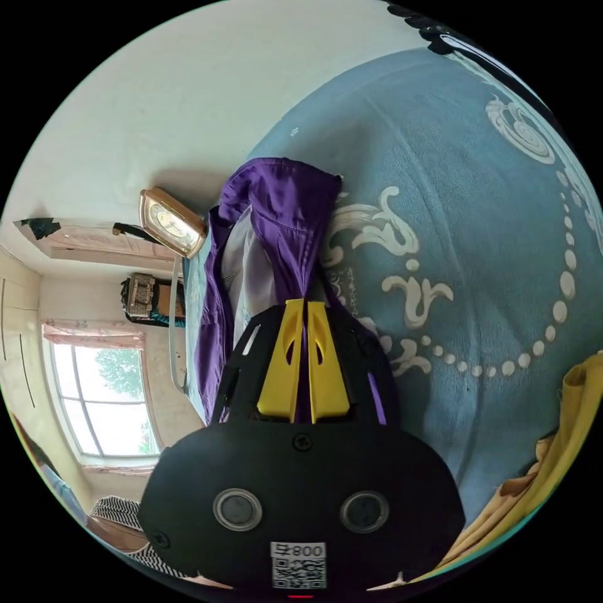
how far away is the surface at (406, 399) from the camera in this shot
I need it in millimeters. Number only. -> 135
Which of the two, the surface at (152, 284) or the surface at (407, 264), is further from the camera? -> surface at (152, 284)
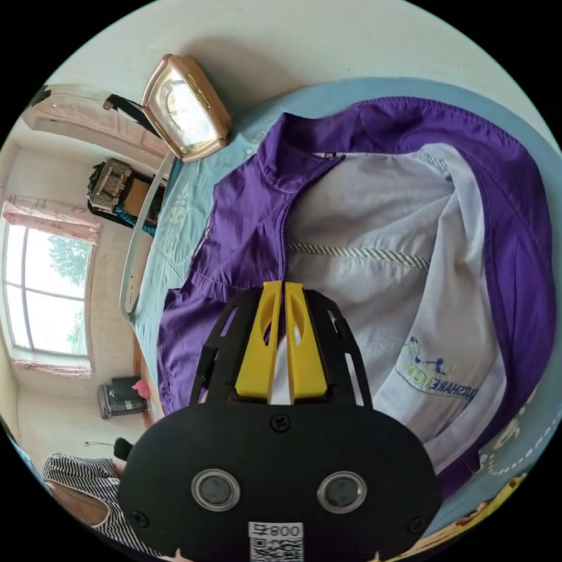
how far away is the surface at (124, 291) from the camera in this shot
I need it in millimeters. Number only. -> 705
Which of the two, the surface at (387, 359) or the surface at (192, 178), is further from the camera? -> surface at (192, 178)
